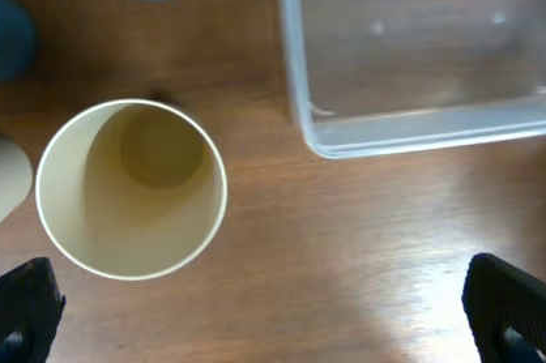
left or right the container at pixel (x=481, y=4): right
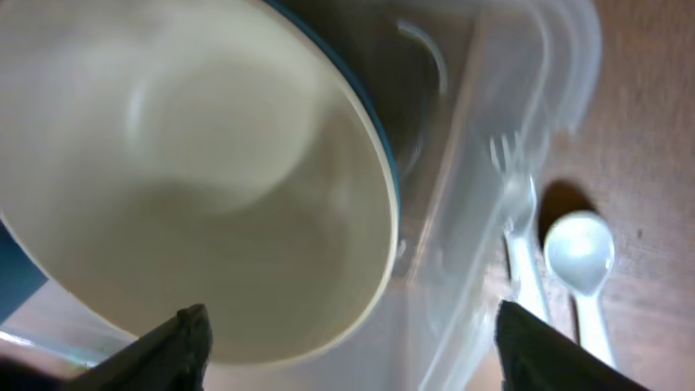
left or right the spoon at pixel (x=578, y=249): right
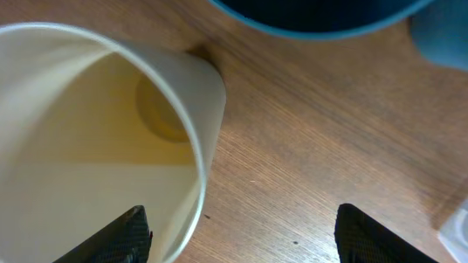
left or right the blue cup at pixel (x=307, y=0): right
